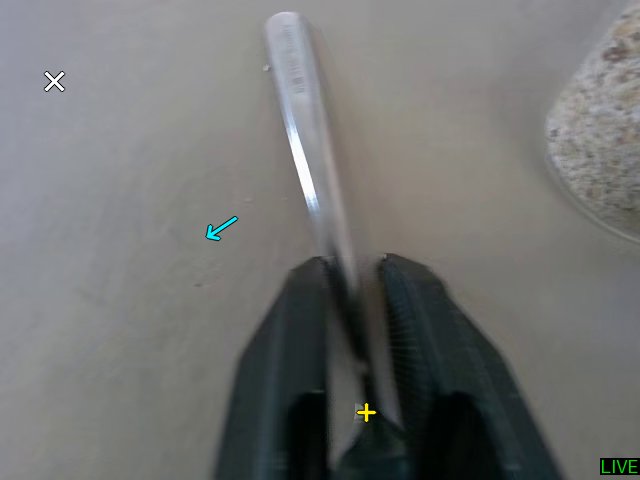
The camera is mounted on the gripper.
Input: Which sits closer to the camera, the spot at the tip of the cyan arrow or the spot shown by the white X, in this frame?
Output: the spot at the tip of the cyan arrow
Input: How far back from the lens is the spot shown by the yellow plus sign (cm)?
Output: 8.7 cm
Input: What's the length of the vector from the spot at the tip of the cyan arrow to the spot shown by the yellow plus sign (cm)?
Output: 6.0 cm
